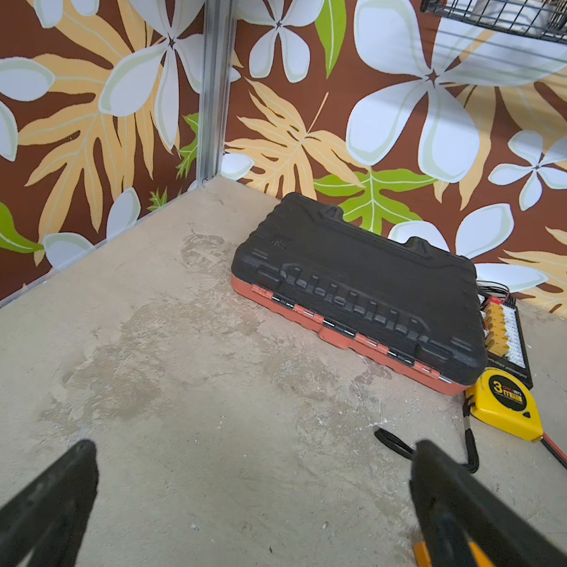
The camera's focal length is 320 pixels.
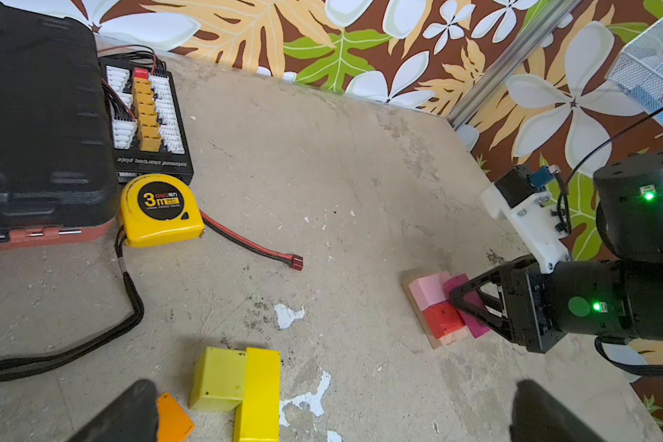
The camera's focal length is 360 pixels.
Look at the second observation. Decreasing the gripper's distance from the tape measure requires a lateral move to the left.
